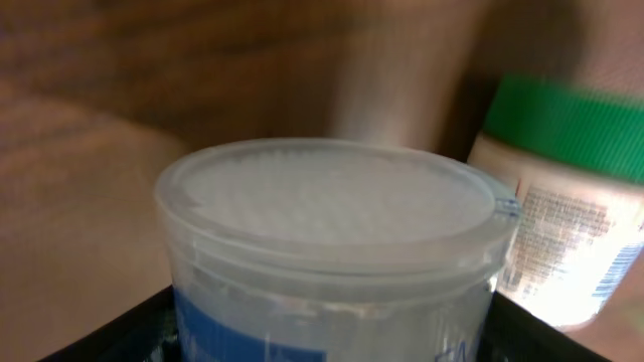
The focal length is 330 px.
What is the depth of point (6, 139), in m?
0.124
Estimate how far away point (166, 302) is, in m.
0.079
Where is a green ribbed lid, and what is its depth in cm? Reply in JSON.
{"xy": [576, 126], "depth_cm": 10.0}
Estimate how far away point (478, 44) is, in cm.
13.8
